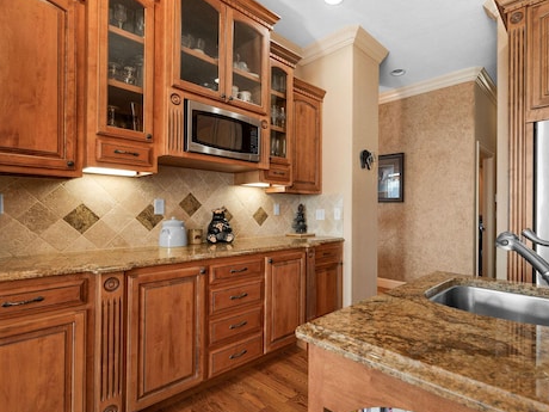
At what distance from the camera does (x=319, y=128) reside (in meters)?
3.22

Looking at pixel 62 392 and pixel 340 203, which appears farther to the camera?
pixel 340 203

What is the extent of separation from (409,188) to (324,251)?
225 centimetres

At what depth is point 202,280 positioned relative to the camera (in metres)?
2.02

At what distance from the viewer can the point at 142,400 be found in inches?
70.7

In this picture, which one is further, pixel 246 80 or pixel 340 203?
pixel 340 203

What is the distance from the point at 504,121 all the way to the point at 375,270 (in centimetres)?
182

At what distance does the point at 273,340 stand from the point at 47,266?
1.54 metres

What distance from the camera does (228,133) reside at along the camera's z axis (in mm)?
2320

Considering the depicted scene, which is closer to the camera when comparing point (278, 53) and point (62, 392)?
point (62, 392)

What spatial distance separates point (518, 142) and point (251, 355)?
2.29 metres

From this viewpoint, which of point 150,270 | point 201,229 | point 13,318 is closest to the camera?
point 13,318

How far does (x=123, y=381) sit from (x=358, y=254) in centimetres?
213

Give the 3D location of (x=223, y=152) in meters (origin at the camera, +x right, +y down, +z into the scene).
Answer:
(-0.34, -0.38, 2.28)

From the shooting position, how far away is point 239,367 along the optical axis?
229cm

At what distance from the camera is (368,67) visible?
323cm

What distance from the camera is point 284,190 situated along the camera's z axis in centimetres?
299

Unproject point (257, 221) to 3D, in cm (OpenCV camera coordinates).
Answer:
(-15, 15, 311)

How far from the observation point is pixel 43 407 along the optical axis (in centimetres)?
155

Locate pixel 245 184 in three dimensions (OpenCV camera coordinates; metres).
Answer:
(-0.24, -0.19, 2.86)

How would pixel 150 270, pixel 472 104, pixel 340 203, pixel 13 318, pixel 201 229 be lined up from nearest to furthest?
pixel 13 318
pixel 150 270
pixel 201 229
pixel 340 203
pixel 472 104

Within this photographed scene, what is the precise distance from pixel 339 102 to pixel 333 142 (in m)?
0.40

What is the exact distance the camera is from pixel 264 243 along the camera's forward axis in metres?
2.66
